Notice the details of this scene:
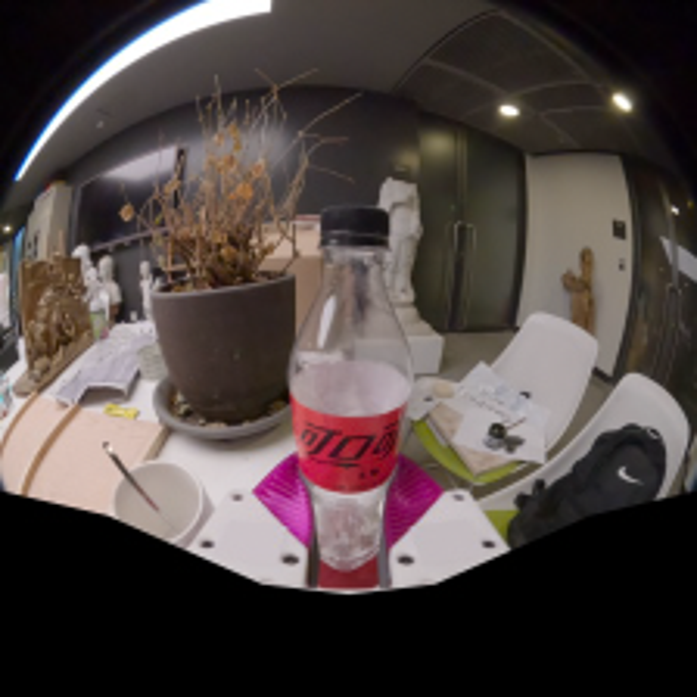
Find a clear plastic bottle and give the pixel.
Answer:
(350, 390)

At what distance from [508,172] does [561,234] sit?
3.397 ft

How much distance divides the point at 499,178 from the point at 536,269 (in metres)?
1.263

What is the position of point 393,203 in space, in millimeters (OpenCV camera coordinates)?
(324, -1070, 1816)

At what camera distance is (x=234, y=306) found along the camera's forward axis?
0.937ft

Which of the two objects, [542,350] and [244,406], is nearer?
[244,406]

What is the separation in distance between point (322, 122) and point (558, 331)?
8.230ft

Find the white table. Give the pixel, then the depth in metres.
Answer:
(216, 465), 0.287 metres

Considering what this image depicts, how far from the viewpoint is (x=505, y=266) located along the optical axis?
2941 millimetres

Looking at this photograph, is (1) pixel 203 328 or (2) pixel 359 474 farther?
(1) pixel 203 328

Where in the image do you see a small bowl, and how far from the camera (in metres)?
[150,499], 0.156 metres

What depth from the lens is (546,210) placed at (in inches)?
94.14

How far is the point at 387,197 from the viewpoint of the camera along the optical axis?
1.833m

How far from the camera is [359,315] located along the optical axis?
3.59 inches

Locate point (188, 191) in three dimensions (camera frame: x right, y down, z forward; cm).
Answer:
(-146.5, -140.8, 181.6)

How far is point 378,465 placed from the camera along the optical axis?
102 mm

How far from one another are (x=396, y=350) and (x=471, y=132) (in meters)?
3.604

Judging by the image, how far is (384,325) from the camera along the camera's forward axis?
9.4 centimetres

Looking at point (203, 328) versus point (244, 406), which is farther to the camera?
point (244, 406)

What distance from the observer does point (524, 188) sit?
2548 mm
